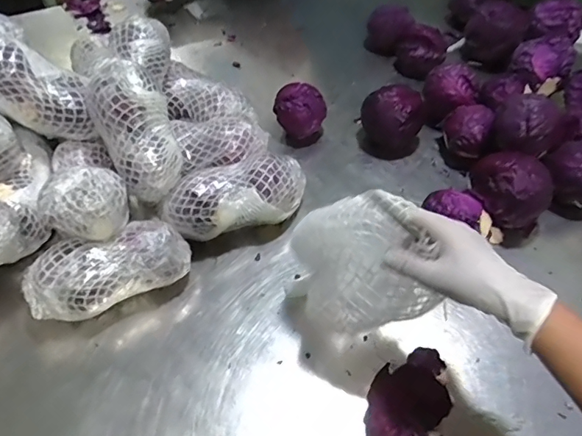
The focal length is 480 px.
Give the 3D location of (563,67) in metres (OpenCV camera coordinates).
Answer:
(0.478, -0.265, 0.816)

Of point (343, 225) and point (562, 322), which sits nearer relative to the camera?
point (562, 322)

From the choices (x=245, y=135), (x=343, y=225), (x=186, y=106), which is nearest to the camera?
(x=343, y=225)

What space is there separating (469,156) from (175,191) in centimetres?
44.6

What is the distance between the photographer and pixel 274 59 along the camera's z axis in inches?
36.77

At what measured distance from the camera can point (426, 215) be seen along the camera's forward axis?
447mm

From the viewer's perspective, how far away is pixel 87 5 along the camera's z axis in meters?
1.04

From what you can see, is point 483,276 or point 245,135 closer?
point 483,276

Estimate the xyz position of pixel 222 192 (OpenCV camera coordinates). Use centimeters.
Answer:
(-8.8, -3.3, 62.2)

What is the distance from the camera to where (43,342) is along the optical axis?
0.60m

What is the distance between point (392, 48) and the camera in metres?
0.89

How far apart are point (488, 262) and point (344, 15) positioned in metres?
0.87

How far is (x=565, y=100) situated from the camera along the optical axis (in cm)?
82.5

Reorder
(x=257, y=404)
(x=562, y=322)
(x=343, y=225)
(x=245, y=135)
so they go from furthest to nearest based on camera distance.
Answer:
(x=245, y=135) > (x=257, y=404) > (x=343, y=225) > (x=562, y=322)

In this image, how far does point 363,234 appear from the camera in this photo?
46.7 cm

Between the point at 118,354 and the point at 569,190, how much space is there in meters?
0.65

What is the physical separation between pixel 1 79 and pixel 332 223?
44.2cm

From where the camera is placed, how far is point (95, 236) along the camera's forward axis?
55.8cm

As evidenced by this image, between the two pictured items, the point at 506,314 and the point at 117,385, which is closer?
the point at 506,314

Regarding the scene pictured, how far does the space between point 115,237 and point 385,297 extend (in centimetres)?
33.3

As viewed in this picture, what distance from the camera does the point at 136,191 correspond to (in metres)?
0.61

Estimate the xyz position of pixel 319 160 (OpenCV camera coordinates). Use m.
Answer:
(0.047, -0.093, 0.770)

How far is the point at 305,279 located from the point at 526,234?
326 mm
